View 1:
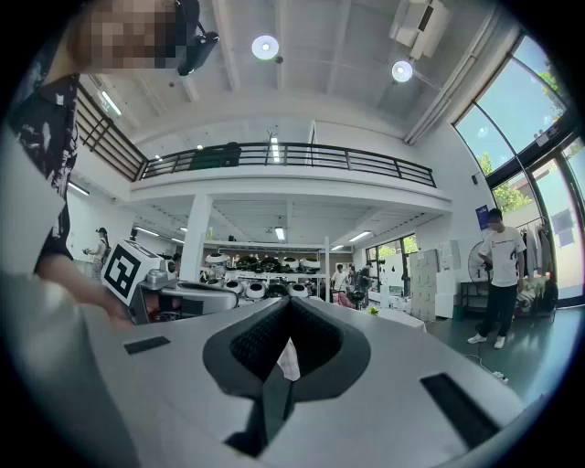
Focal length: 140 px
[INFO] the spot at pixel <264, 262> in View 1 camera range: 6.9 feet.
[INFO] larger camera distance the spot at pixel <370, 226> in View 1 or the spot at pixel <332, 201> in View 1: The spot at pixel <370, 226> in View 1.
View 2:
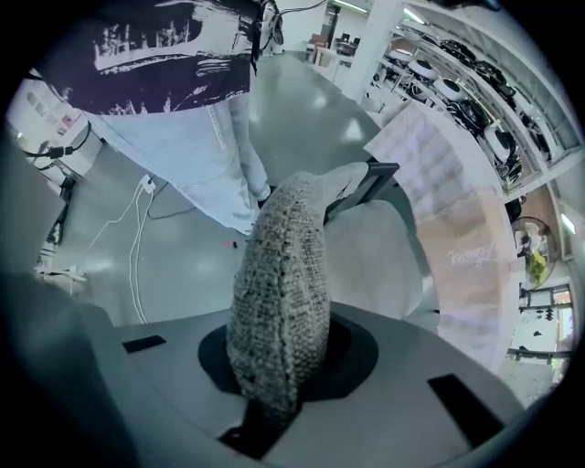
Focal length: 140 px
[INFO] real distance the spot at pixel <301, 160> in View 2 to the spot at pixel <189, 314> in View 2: 4.3 feet.
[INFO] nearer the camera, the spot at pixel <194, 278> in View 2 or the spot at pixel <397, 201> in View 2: The spot at pixel <194, 278> in View 2.
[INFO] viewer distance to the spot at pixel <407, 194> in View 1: 7.4 feet.
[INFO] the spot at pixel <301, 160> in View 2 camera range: 3.3 feet.
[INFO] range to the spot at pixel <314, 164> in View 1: 8.4 feet.
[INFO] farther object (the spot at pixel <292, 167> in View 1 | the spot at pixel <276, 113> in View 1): The spot at pixel <276, 113> in View 1.
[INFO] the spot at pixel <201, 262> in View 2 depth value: 2.4 feet.
